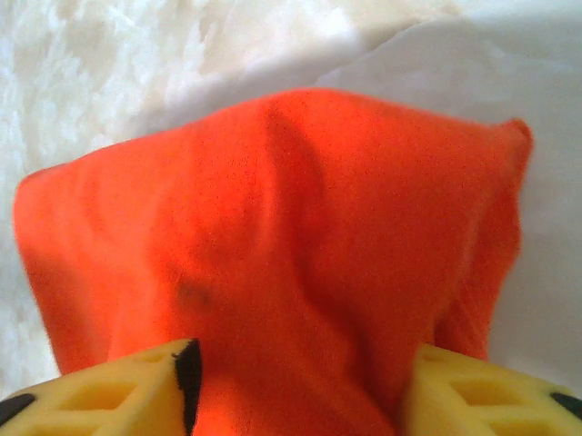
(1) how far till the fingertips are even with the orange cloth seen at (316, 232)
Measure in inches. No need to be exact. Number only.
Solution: 1
